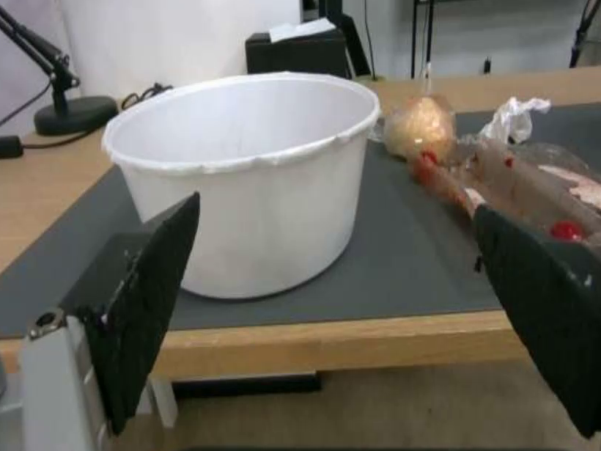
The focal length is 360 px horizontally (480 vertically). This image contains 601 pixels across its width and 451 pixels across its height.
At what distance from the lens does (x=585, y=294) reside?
7.6 cm

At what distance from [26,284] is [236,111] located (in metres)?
0.243

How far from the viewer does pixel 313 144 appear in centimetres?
23.5

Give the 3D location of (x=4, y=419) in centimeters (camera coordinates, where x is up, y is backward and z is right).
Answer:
(-3.0, -7.4, -6.0)

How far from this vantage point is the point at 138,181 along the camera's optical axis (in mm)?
253

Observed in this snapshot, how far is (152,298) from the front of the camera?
9.5 centimetres

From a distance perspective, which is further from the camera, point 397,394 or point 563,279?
point 397,394

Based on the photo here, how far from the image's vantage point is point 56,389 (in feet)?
0.218

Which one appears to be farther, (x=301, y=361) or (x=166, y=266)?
(x=301, y=361)

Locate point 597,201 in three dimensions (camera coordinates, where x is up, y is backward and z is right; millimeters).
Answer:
(16, -307, 264)

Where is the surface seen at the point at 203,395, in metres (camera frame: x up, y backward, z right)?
(-0.449, -1.272, -0.339)

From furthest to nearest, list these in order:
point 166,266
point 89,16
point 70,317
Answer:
1. point 89,16
2. point 166,266
3. point 70,317

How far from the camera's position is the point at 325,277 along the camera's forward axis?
0.999 ft

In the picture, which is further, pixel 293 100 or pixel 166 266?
pixel 293 100

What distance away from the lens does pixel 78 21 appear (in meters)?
0.829

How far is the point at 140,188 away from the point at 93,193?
252mm

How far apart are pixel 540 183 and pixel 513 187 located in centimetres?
2.7

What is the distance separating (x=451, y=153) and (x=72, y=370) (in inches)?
17.40

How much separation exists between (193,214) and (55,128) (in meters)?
0.689

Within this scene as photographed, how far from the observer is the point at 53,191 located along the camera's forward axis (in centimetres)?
47.8

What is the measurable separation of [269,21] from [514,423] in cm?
113.7

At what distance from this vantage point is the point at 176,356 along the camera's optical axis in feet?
0.861

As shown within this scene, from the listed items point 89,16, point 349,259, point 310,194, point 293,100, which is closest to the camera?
point 310,194
